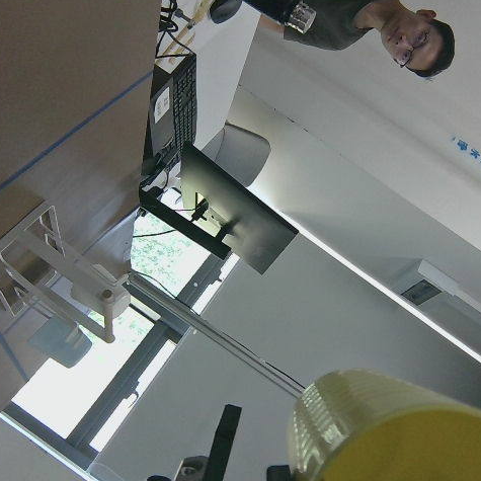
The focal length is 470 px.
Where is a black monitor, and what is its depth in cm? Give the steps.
Location: (232, 215)
Opposite edges: (180, 173), (279, 253)
Size in pixels = √((279 − 180)² + (253 − 173)²) = 127 px
Real size ≈ 31.6 cm
Distance = focal length × real size ÷ size in pixels = 470 × 31.6 ÷ 127 = 116.9 cm
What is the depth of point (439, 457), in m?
0.200
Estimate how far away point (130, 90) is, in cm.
72.6
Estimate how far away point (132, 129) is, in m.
0.820
